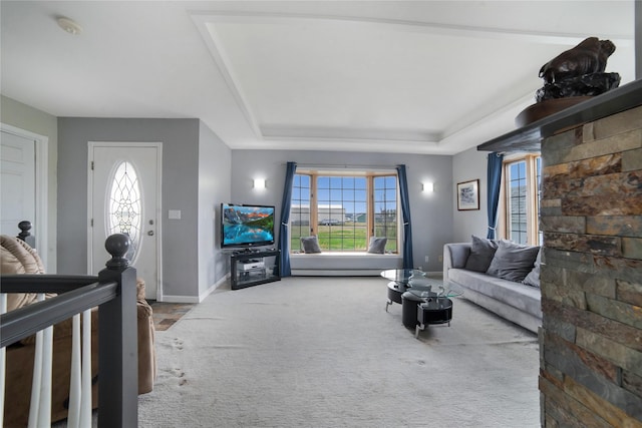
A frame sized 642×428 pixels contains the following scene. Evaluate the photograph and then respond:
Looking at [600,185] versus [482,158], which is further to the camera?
[482,158]

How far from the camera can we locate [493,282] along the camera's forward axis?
3.11m

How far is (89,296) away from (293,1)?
1.82 metres

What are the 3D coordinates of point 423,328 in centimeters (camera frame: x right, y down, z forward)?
(98, 109, 259)

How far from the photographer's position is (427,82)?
9.72 ft

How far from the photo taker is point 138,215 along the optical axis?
3574 mm

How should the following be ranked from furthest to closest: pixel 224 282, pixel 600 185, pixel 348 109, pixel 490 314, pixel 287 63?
pixel 224 282 → pixel 348 109 → pixel 490 314 → pixel 287 63 → pixel 600 185

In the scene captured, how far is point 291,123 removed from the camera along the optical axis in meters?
4.34

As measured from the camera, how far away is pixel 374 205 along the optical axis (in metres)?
5.61

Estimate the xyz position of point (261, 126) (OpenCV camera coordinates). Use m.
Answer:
(-0.97, -1.42, 4.43)

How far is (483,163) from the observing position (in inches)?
180

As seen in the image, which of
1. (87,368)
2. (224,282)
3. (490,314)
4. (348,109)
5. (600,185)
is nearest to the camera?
(600,185)

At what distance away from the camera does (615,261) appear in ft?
2.49

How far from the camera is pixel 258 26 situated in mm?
2059

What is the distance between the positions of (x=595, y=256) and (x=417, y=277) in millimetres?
2546

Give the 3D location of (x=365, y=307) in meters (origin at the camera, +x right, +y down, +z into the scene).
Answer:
(0.55, 1.16, 3.37)

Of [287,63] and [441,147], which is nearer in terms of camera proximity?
[287,63]

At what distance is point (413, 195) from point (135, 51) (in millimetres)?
4663

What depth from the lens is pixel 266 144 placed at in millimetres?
4785

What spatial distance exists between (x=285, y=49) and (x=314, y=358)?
259 centimetres

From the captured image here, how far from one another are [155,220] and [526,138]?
3879 millimetres

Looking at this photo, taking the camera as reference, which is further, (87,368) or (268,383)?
(268,383)

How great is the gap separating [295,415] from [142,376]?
3.26 ft
